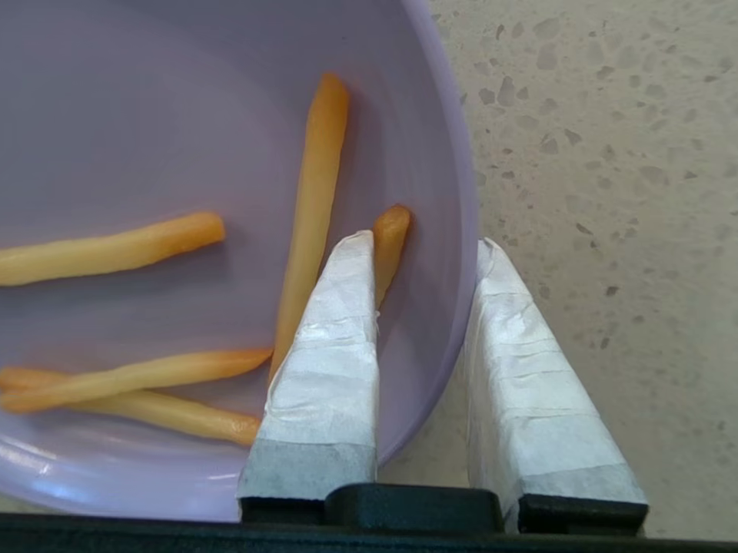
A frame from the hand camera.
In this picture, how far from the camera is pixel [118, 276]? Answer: 15.2 centimetres
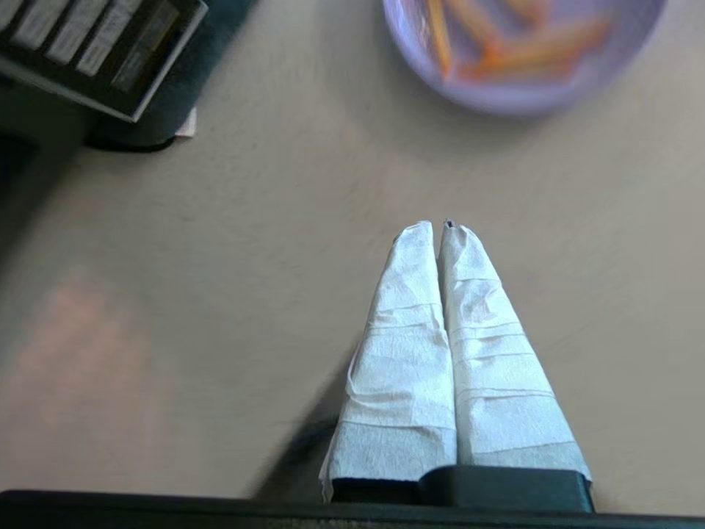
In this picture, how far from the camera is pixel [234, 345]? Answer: 38.6 centimetres
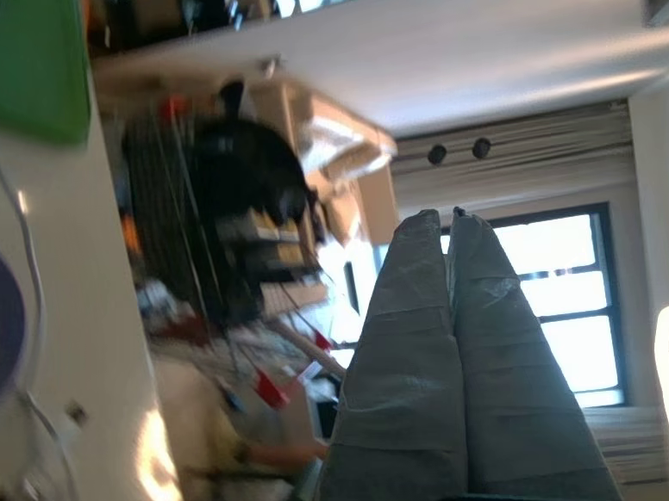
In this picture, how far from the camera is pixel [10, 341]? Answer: 59.7 centimetres
